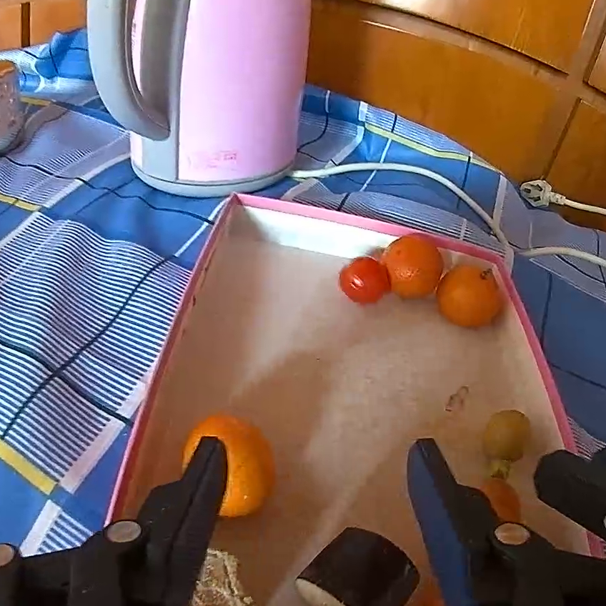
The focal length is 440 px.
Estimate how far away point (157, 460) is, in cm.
15.6
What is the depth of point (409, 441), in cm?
19.8
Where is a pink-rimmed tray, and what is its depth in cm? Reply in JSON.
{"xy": [170, 349], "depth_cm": 17.7}
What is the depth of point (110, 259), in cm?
24.9
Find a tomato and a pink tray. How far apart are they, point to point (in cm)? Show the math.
Tomato: at (364, 279), depth: about 24.6 cm
Pink tray: at (527, 341), depth: about 23.2 cm
Gap across the image: about 10.1 cm
Depth gap = 24.6 - 23.2 = 1.4 cm
Straight-line distance = sqrt(gap across the image^2 + depth gap^2) = sqrt(10.1^2 + 1.4^2) = 10.2 cm
